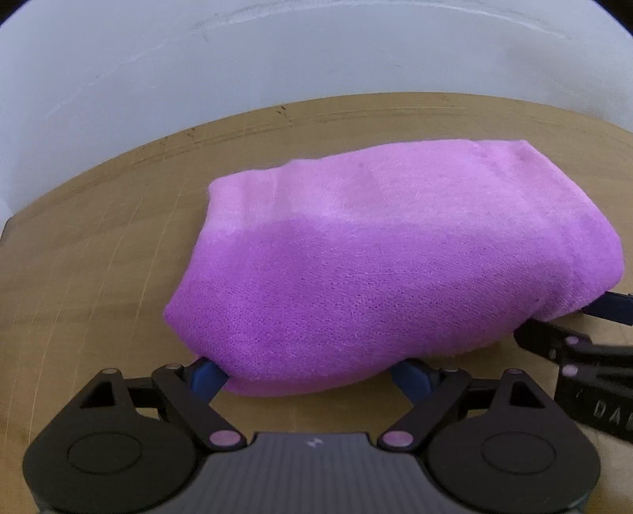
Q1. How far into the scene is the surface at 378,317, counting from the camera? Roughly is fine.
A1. Roughly 12 centimeters from the viewpoint.

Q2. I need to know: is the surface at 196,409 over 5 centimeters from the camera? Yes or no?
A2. yes

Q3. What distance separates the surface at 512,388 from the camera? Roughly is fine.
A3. Roughly 7 centimeters.

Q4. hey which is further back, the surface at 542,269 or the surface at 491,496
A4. Looks like the surface at 542,269.

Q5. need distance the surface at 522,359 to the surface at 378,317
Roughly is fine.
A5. Approximately 12 centimeters.

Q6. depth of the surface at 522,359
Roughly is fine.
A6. Close to 16 centimeters.

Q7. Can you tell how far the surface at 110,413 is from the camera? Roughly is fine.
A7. The depth is 6 centimeters.

